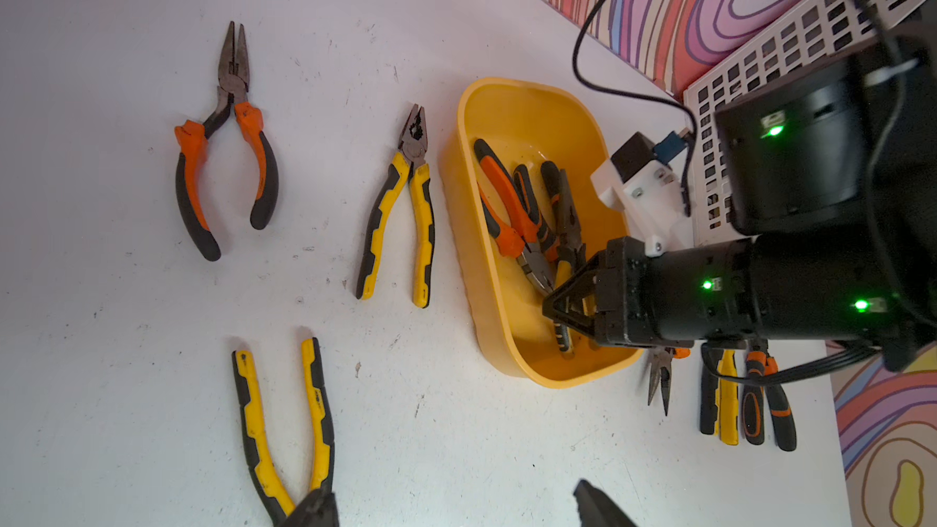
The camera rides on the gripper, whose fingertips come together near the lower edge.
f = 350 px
How far should the hand move laterally to line up with the pliers at pixel column 194, row 134 in cm? -> 17.3 centimeters left
How far should the fingers shift up or down, in the wrist frame, to be in line with the pliers at pixel column 194, row 134 in cm? -> 8.0 centimeters up
Give the depth of the pliers at pixel column 194, row 134 relative to the camera. Use cm. -> Approximately 23.5 centimeters
